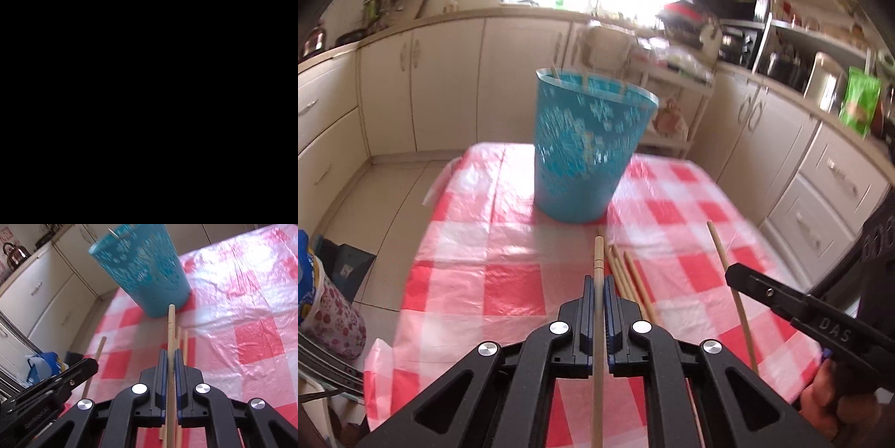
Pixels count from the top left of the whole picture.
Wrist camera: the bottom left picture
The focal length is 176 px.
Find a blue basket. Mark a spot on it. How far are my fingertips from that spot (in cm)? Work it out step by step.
Where the fingertips would meet: pixel (172, 360), depth ≈ 12.9 cm
Blue basket: pixel (147, 269), depth ≈ 23.5 cm
Forward = object depth - fingertip depth = 23.5 - 12.9 = 10.6 cm
Right of the fingertips ≈ -3.4 cm
Down from the fingertips ≈ -9.5 cm
Straight-line distance = √(forward² + right² + down²) = √(10.6² + (-3.4)² + (-9.5)²) = 14.6 cm
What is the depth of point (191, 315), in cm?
27.4
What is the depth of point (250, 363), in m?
0.173
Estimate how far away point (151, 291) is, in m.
0.263
